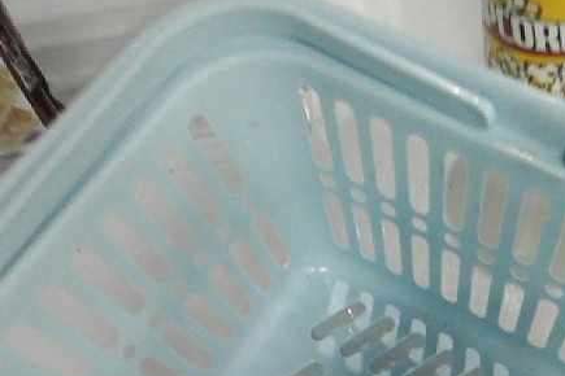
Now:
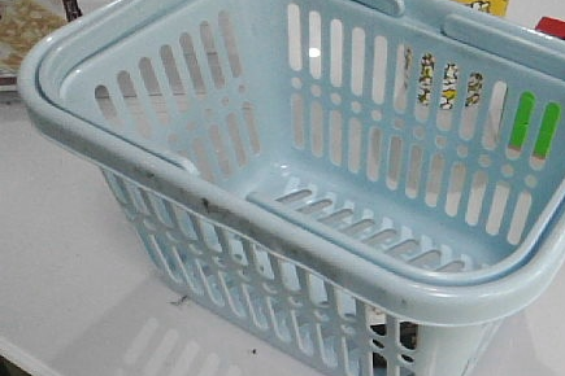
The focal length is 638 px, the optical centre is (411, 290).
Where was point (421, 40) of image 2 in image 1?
[525, 173]
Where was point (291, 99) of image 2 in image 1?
[323, 197]
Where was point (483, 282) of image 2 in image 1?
out of view
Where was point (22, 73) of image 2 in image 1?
out of view
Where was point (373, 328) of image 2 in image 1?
out of view
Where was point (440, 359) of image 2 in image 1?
out of view
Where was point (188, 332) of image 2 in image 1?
out of view
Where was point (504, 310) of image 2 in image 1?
out of view
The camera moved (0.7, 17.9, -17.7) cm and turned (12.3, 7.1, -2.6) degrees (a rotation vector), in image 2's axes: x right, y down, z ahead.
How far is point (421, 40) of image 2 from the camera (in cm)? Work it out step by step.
In image 1: (525, 173)
Lens distortion: small
Corrected for the turn = (525, 173) rotated by (-12.3, -7.1, 2.6) degrees = (445, 315)
Shift in y = 315 - 40 = 275 px
Pixels from centre = 315 - 290 = 25 px
Depth = (focal length * move down - pixels from centre * move ahead) / shift = (638 * 17.9 - 25 * (-17.7)) / 275 = (11420.2 - (-442.5)) / 275 = 11862.7 / 275 = 43.1 cm
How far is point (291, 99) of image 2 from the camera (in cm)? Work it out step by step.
In image 1: (323, 197)
Lens distortion: small
Corrected for the turn = (323, 197) rotated by (-12.3, -7.1, 2.6) degrees = (243, 328)
Shift in y = 328 - 99 = 229 px
Pixels from centre = 328 - 290 = 38 px
Depth = (focal length * move down - pixels from centre * move ahead) / shift = (638 * 17.9 - 38 * (-17.7)) / 229 = (11420.2 - (-672.6)) / 229 = 12092.8 / 229 = 52.8 cm
